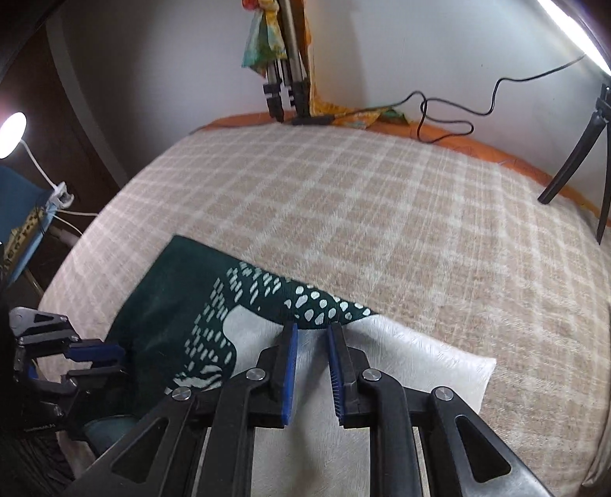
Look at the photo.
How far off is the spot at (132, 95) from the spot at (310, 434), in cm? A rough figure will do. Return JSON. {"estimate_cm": 106}
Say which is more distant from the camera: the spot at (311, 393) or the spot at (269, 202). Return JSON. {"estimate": "spot at (269, 202)"}
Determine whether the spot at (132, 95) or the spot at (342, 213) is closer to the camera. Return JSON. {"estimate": "spot at (342, 213)"}
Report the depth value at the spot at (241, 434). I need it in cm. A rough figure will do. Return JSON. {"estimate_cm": 5}
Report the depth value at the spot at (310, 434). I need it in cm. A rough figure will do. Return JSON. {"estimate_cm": 10}
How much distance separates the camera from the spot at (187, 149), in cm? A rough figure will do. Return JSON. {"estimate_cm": 38}
